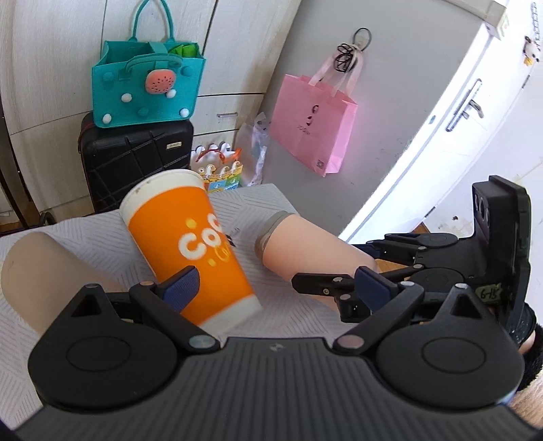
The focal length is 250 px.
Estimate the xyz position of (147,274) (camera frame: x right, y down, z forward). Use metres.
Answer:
(-0.122, 0.064, 0.217)

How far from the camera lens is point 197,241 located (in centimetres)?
18.6

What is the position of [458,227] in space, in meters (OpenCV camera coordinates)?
(1.201, 0.123, 1.327)

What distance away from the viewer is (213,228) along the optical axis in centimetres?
20.4

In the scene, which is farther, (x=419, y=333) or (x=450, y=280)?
(x=450, y=280)

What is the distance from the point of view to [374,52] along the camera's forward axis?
0.619 meters

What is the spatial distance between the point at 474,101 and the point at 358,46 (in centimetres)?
42.6

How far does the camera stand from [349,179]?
0.816 meters

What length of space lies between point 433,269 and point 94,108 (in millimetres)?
715

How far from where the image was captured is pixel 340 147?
0.766 m

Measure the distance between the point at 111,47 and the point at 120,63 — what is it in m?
0.136

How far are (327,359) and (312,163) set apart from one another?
80.7cm

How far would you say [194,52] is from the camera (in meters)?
0.597

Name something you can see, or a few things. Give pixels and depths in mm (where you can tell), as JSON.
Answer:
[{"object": "white patterned cloth", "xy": [299, 315], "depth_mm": 246}, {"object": "beige cup", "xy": [37, 267]}, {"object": "orange paper cup", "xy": [190, 244], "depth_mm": 183}]

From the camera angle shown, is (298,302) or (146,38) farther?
(146,38)

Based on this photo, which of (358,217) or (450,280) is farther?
(358,217)

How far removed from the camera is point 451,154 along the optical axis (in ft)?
2.799

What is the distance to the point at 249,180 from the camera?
1.192 meters
